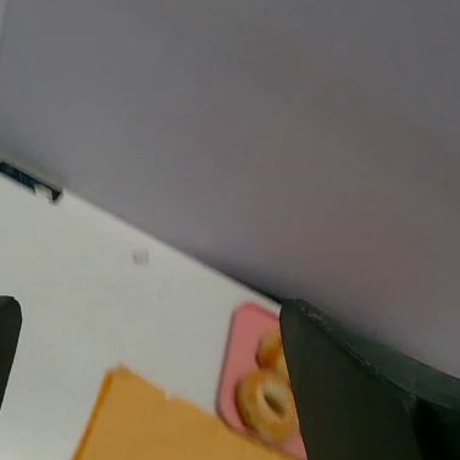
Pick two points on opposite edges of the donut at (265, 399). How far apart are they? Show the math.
Real span ≈ 9.3 cm
Edge pixels: (257, 370), (275, 442)
Span in the image = sqrt((275 - 257)^2 + (442 - 370)^2) = 74 px
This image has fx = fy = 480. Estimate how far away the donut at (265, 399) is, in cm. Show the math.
Depth = focal length * real span / span in the image = 480 * 9.3 / 74 = 60.3 cm
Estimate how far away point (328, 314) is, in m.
0.821
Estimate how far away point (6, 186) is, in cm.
71.0
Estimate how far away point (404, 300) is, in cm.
76.2
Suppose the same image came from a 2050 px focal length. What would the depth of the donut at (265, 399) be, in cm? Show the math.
Depth = focal length * real span / span in the image = 2050 * 9.3 / 74 = 257.6 cm
